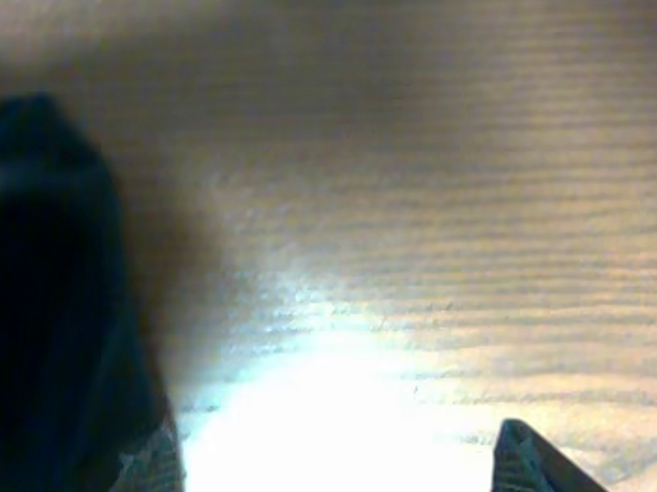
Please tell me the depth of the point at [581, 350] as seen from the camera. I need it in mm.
187 millimeters
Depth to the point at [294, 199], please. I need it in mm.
177 millimeters
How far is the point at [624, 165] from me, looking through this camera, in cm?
18.3 centimeters
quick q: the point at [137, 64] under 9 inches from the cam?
yes
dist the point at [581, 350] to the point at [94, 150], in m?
0.157 meters
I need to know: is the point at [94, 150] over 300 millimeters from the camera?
no
